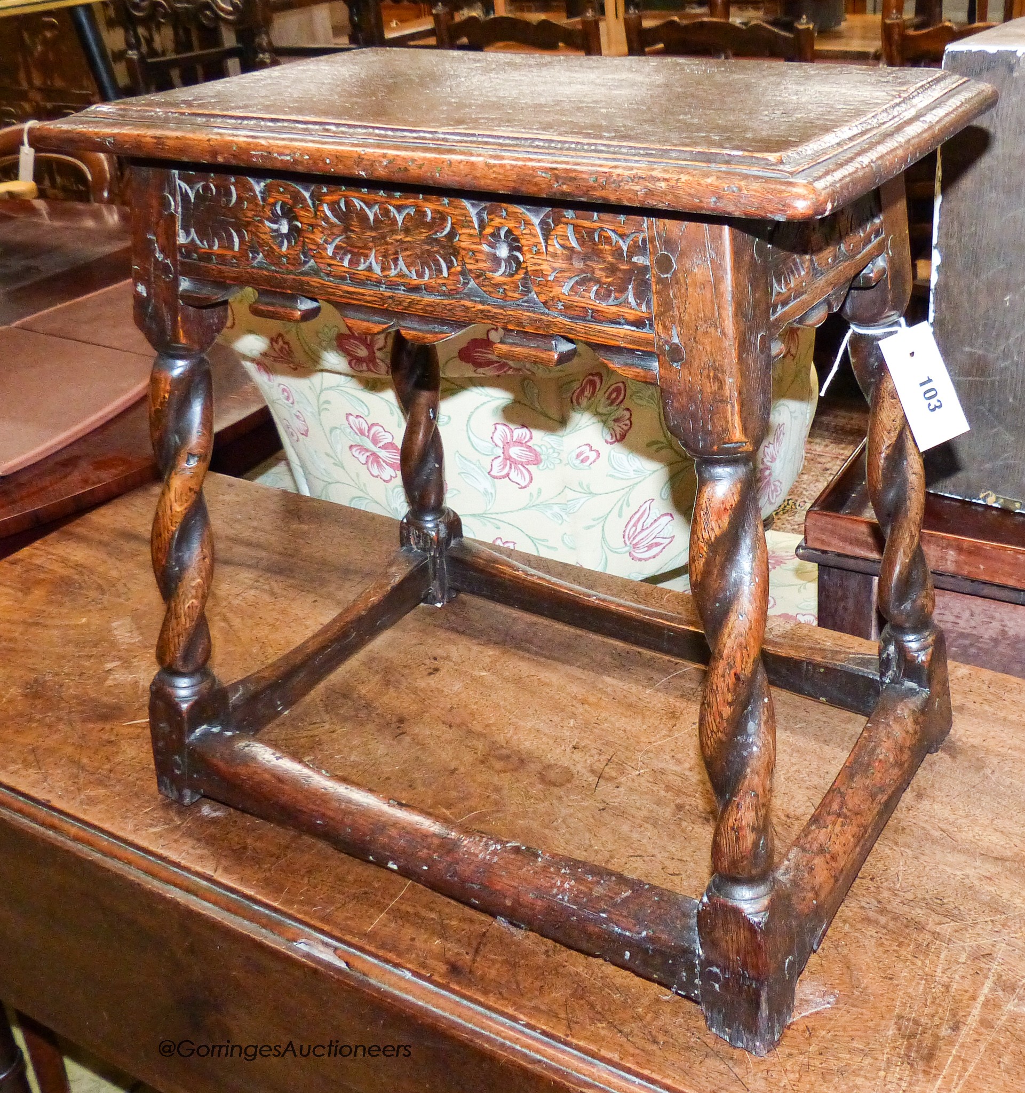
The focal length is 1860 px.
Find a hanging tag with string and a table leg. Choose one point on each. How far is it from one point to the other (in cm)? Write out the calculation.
Hanging tag with string: pixel (916, 380), depth ≈ 107.8 cm
Table leg: pixel (728, 588), depth ≈ 93.7 cm
Gap across the image ≈ 17.2 cm
Depth gap = 107.8 - 93.7 = 14.1 cm
Straight-line distance = √(gap across the image² + depth gap²) = √(17.2² + 14.1²) = 22.2 cm
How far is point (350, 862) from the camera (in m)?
1.15
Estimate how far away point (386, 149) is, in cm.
94.2
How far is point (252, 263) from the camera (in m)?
1.05
